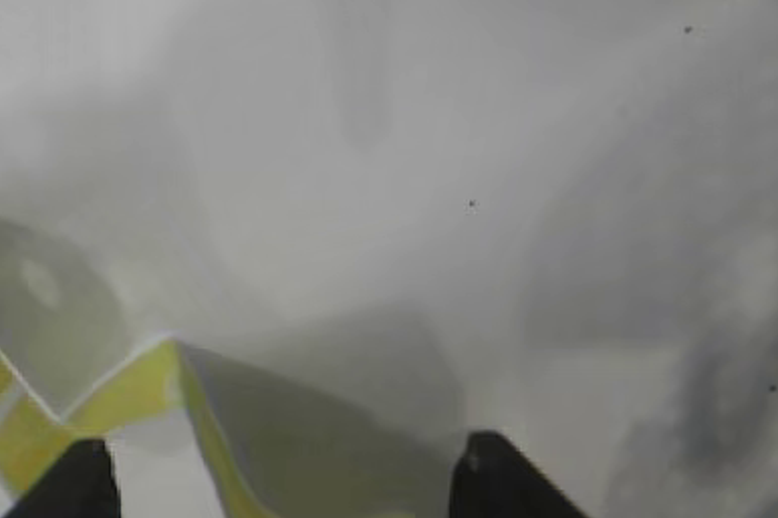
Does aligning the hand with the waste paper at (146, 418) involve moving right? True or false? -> False.
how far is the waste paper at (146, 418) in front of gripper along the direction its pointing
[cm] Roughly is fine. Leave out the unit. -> 4
